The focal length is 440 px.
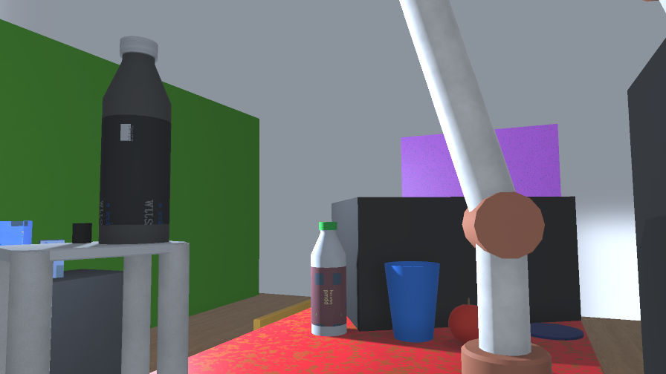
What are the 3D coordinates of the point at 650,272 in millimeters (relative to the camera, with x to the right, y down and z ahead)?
(852, 231, 1183)

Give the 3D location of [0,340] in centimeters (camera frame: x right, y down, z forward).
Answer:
(-24.4, 11.3, 32.3)

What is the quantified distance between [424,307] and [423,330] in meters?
0.035

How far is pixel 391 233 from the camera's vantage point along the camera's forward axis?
2.420 feet

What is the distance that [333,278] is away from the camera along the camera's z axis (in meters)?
0.697

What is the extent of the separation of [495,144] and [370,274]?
0.323m

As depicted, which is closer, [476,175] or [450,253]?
[476,175]

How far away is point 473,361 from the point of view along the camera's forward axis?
0.479m

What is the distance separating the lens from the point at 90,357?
4.620 ft

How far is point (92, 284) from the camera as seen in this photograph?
56.11 inches

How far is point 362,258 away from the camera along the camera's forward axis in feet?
2.386

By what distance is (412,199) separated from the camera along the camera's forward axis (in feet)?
2.451

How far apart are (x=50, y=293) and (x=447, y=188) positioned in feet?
4.589

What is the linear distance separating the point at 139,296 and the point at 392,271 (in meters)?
0.378

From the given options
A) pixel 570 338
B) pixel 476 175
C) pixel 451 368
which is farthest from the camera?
pixel 570 338

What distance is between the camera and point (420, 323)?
65.1cm

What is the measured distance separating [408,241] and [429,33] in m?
0.355

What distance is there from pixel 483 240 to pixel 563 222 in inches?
15.70

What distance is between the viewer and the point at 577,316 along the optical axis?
777mm

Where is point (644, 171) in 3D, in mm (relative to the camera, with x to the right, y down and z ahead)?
(849, -42, 1200)

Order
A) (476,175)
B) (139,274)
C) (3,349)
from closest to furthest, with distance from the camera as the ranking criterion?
(3,349), (139,274), (476,175)

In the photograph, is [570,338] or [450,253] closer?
[570,338]
